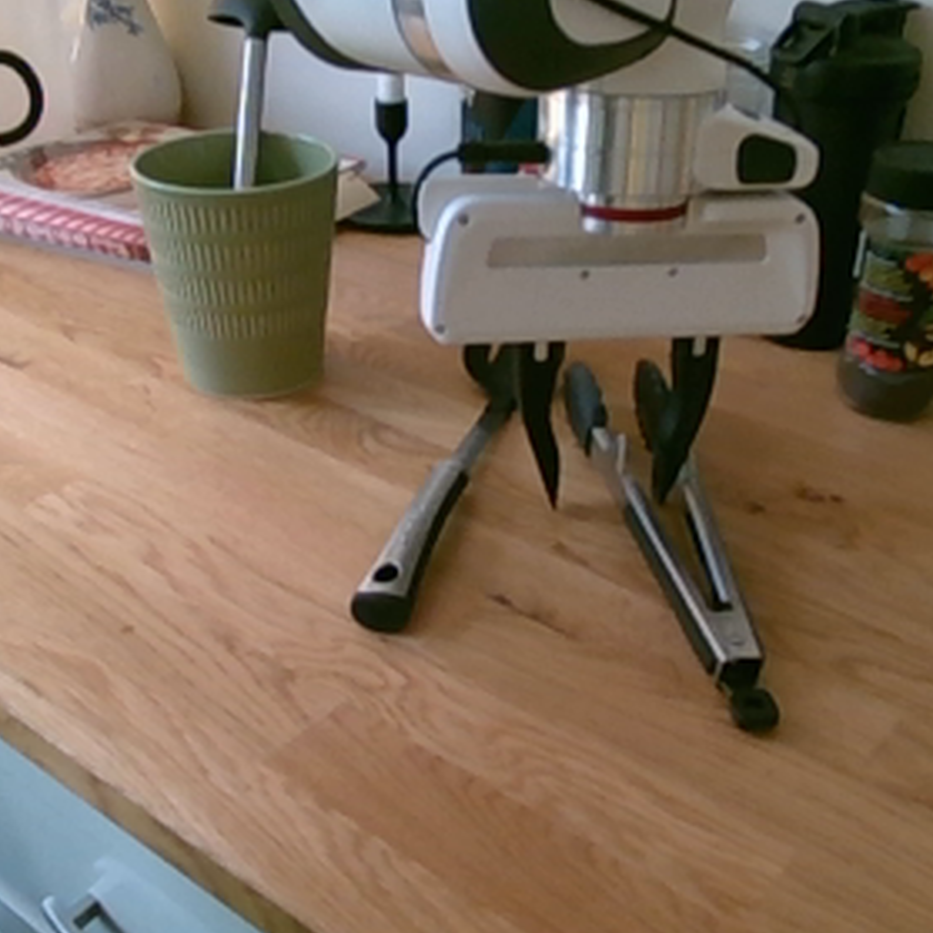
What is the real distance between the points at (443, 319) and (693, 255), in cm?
12.7
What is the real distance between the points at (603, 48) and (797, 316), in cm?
20.0
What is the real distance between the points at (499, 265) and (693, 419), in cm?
13.7
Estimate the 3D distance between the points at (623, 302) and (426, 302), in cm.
9.8
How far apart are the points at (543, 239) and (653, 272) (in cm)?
5.8
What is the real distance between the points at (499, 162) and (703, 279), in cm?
11.6
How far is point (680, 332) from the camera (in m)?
0.66
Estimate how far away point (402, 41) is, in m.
0.55
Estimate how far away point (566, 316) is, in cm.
65.2
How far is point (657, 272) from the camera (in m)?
0.65
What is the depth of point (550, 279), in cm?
64.3
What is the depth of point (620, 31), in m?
0.53
